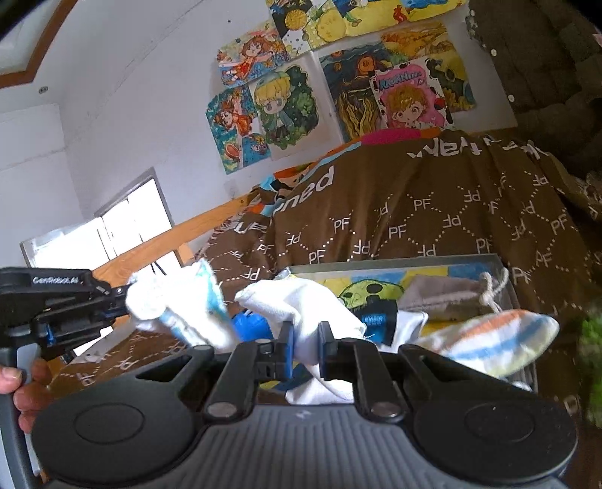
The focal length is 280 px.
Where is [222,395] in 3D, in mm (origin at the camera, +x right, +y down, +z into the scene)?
(-20, 33, 60)

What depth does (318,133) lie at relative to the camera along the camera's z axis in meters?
0.997

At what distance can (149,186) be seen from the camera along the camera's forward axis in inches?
56.62

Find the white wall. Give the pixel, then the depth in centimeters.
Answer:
[142, 113], 123.6 centimeters

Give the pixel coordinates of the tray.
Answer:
(395, 263)

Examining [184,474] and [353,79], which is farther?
[353,79]

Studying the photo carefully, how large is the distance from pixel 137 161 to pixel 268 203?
3.602 feet

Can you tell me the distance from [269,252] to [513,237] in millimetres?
459

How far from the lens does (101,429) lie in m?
0.039

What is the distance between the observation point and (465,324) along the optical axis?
0.719 ft

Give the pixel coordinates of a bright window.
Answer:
[132,222]

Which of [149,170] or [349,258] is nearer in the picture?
[349,258]

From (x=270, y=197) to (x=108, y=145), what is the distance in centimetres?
145.7

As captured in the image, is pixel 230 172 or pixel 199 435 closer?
pixel 199 435

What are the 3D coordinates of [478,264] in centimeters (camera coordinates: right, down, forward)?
(25.4, 0.4, 35.1)

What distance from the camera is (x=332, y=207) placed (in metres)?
0.550

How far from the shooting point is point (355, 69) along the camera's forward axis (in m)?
0.841

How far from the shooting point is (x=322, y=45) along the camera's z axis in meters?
0.830

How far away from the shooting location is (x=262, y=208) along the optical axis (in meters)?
0.848

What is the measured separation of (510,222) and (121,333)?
0.678 meters
